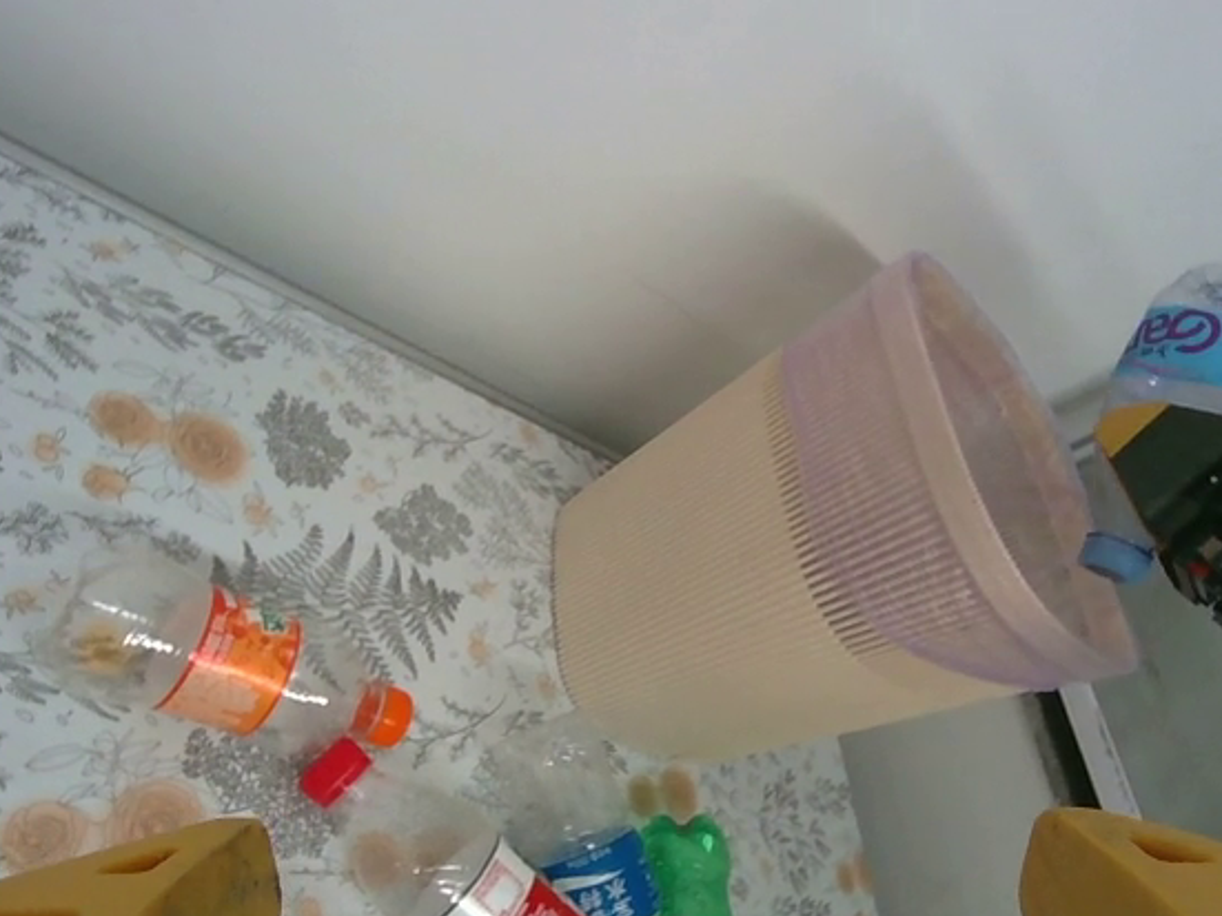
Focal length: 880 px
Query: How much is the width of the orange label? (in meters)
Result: The orange label: about 0.039 meters.
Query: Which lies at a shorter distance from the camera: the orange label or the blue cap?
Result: That would be the orange label.
